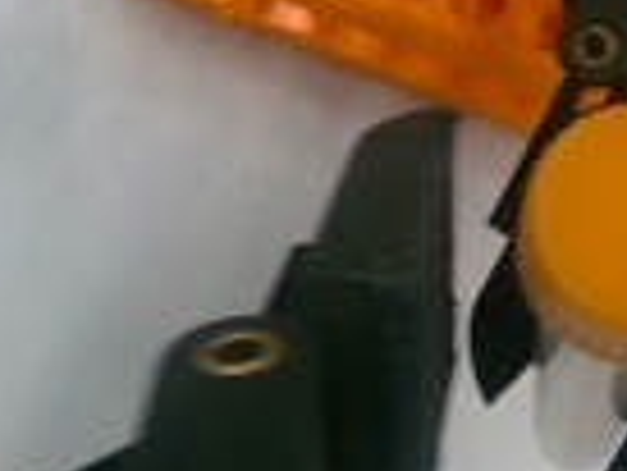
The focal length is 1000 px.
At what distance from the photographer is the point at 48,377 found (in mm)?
309

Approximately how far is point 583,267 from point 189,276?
0.238 metres

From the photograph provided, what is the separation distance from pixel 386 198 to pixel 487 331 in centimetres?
5.0

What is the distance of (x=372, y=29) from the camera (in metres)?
0.299

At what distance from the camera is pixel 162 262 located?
1.046 feet

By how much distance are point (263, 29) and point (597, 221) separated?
0.835ft

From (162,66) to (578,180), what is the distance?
271 mm

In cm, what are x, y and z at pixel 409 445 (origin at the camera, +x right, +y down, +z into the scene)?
(0.8, 1.7, 8.2)

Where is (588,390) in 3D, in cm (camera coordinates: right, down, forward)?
(2.9, 1.6, 10.4)

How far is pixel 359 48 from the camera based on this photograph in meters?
0.319

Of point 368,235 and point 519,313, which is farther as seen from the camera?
point 519,313

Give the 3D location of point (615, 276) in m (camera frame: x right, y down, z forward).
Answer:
(0.027, 0.004, 0.086)

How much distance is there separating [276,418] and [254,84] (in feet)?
0.913

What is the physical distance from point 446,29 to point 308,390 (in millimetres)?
231

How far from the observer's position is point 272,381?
0.237 feet

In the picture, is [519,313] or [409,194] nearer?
[409,194]

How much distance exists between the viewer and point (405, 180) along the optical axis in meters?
0.092

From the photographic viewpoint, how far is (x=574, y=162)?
0.089 meters

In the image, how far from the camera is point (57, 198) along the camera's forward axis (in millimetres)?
329

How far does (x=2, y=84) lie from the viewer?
34.5 cm
